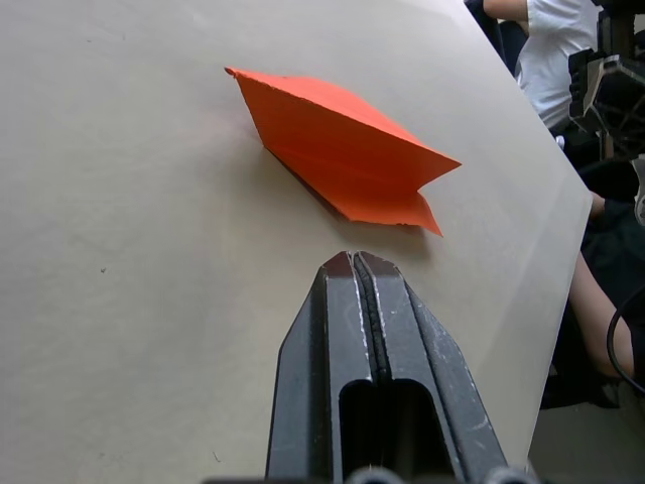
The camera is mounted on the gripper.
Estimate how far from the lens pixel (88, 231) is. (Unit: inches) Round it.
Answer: Approx. 5 in
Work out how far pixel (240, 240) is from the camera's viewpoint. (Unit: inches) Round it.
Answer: Approx. 7 in
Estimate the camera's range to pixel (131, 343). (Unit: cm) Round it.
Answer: Approx. 13 cm
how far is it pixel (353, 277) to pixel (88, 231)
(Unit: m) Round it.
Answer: Approx. 0.11 m
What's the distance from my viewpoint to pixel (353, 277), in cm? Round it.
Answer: Approx. 8 cm
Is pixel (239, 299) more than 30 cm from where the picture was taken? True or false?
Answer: False
